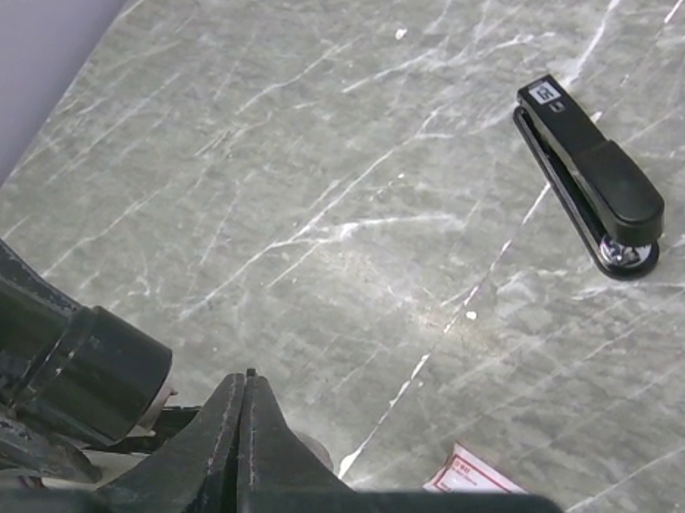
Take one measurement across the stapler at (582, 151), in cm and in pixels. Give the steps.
Actual size ≈ 15.0 cm
Opposite edges: (541, 78), (651, 270)
Size in pixels = sqrt((651 - 541)^2 + (270 - 78)^2) = 221 px
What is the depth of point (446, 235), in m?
0.437
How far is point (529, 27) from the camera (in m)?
0.450
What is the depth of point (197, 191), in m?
0.543
